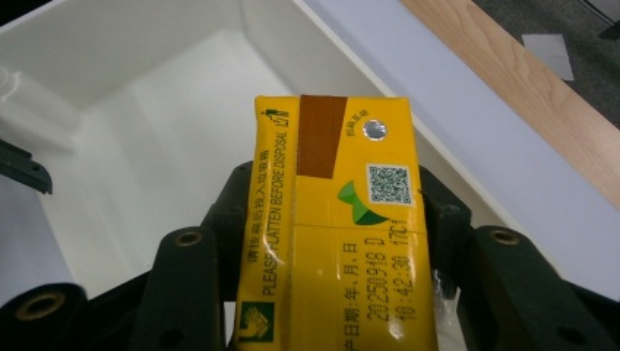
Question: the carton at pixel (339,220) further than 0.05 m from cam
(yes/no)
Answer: yes

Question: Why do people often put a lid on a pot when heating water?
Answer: A lid keeps heat and steam in, so the water boils faster.

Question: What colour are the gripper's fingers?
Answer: black

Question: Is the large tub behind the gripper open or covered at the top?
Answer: open

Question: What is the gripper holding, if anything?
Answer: It is holding a yellow carton with printed text and a square code on it.

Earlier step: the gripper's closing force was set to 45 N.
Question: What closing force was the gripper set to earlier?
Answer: 45 N

